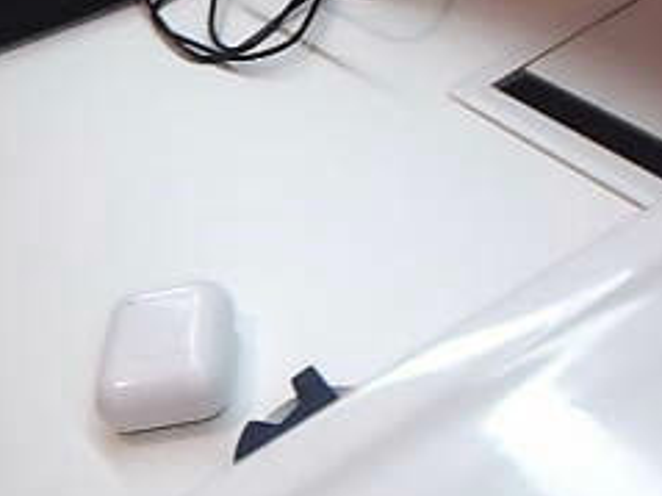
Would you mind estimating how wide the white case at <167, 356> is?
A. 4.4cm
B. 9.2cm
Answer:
A
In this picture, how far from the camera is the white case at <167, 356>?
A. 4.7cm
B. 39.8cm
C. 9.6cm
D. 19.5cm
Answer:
B
